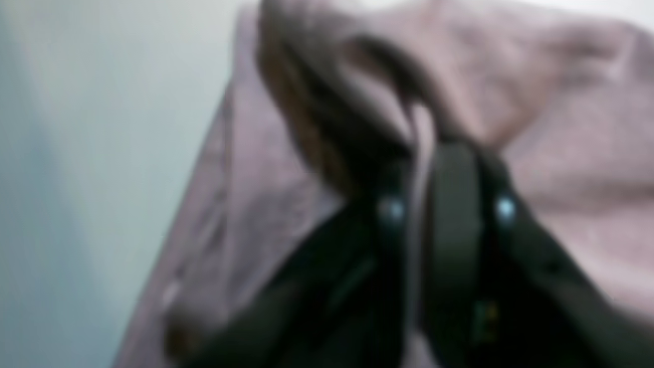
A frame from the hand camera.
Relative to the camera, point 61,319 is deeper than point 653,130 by 2.6cm.
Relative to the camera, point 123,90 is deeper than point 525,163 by 3.1cm.
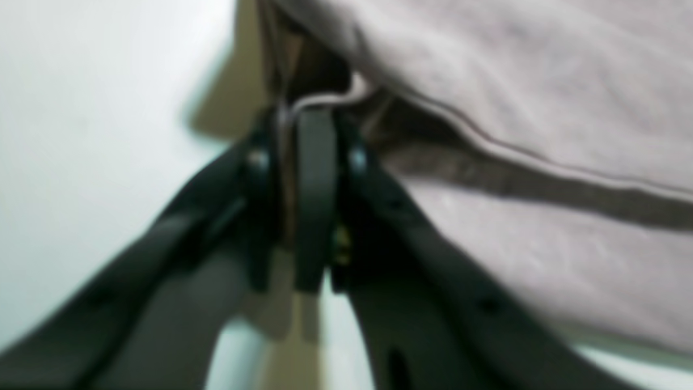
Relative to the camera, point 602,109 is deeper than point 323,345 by 4.1cm.
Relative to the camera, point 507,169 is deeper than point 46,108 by 4.4cm.
